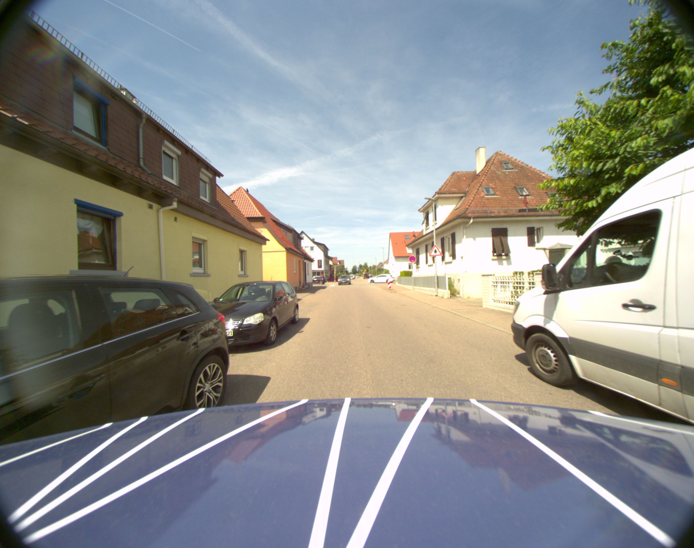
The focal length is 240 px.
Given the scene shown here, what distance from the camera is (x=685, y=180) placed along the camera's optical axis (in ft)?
6.47

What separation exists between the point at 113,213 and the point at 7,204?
66.8 inches

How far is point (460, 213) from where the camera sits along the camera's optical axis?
1499cm

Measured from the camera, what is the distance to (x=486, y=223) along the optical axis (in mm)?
14183

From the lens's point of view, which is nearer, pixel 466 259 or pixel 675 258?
pixel 675 258

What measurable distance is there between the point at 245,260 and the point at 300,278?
44.7 ft

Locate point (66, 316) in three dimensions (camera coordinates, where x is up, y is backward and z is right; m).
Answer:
(-0.26, -1.60, -1.85)

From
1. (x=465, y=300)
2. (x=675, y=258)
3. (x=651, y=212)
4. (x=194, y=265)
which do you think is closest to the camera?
(x=675, y=258)

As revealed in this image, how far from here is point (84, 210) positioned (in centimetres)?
484

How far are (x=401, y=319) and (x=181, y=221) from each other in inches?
313

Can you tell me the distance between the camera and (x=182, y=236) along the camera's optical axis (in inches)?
302

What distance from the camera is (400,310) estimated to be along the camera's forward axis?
11013mm

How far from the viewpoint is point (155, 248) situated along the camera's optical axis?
6.60m

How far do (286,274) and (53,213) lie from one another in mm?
16013

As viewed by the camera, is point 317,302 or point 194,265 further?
point 317,302

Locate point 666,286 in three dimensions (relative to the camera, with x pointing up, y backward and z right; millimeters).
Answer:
(-82, -2016, 2633)

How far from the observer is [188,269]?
26.0 feet

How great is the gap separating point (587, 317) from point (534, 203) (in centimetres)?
1559

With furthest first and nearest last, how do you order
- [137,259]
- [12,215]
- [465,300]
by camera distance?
[465,300] > [137,259] > [12,215]

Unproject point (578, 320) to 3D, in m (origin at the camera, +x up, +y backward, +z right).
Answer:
(-0.50, -2.76, 2.61)

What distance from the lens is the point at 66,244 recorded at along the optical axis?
178 inches

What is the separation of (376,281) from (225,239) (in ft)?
104

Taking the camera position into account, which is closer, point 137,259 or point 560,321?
point 560,321
